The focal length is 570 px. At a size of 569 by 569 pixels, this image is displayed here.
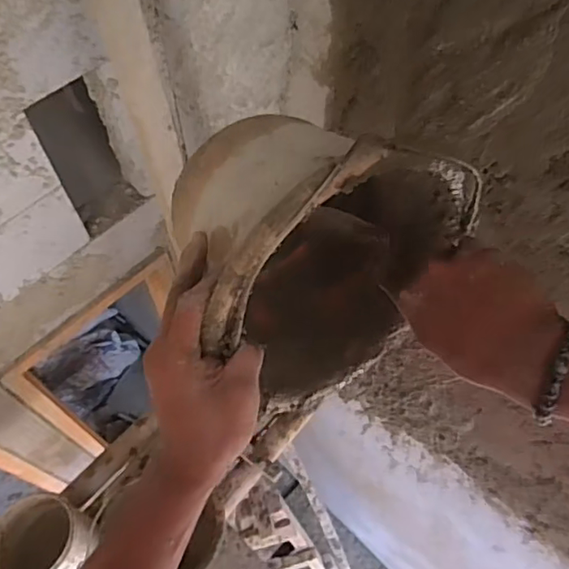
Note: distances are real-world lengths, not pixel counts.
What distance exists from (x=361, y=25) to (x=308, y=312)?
34.0 centimetres

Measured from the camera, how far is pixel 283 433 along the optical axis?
151.0 cm

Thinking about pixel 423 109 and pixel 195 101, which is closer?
pixel 423 109

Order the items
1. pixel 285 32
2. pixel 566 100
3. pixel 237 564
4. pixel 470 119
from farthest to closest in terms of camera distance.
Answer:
pixel 237 564 > pixel 285 32 > pixel 470 119 > pixel 566 100

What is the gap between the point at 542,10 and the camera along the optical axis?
47.0cm

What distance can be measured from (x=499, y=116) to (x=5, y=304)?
107.2 cm

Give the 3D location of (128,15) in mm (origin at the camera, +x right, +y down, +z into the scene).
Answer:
(-231, -404, 837)

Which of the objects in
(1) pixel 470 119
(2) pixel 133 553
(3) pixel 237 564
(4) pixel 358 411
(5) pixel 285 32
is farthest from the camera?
(4) pixel 358 411

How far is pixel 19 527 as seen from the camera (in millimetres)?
1328

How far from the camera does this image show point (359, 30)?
64.4 centimetres

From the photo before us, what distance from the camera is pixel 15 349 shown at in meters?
1.35

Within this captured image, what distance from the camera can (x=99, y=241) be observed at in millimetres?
1324

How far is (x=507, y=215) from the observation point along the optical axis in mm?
662

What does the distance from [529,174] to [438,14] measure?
0.20 m

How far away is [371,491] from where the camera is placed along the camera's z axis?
209.8 centimetres

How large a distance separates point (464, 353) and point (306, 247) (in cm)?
24.7

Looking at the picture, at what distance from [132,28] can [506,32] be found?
574mm

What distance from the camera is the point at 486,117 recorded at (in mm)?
587

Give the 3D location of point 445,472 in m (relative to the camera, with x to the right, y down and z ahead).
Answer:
(0.397, 0.458, 1.396)

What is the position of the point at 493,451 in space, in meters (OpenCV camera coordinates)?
(0.419, 0.331, 1.126)

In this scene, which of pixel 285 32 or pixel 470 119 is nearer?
pixel 470 119

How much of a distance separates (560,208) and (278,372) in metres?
0.35

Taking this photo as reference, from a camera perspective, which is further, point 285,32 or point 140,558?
point 285,32
